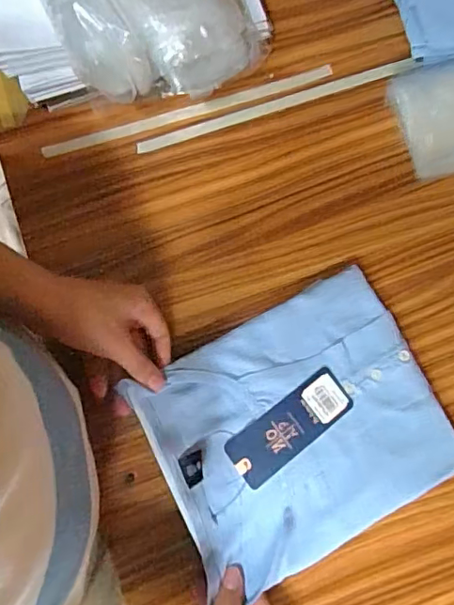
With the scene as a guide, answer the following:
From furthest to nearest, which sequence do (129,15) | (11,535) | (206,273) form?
(206,273)
(129,15)
(11,535)

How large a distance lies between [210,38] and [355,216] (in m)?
0.225

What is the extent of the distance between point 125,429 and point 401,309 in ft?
0.965

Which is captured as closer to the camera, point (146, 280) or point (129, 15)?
point (129, 15)

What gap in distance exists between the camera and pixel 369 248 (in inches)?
20.89

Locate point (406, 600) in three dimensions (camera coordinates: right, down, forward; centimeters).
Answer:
(16.4, 26.7, 50.2)

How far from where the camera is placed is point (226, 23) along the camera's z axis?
43.9 centimetres

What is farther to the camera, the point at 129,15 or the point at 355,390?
the point at 355,390

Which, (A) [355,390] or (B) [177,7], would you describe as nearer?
(B) [177,7]

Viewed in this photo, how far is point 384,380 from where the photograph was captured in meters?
0.496

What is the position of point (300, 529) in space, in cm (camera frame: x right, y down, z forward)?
(6.4, 19.3, 47.3)

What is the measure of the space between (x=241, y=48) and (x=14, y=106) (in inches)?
9.72

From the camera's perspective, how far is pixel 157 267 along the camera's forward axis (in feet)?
1.723

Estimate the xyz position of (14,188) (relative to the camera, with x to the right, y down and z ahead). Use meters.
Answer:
(-0.215, -0.119, 0.526)

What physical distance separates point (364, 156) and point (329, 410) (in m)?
0.262

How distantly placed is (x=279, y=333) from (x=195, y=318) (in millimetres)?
85

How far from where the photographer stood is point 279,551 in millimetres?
468

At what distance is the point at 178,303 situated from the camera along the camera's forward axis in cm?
52.1

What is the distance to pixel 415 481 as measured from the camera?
48.5 cm

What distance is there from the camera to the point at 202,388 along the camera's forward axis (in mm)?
489

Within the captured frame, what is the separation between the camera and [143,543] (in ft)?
1.640

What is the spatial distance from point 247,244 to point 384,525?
0.967 ft

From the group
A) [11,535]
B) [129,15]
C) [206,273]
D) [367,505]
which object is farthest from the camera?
[206,273]
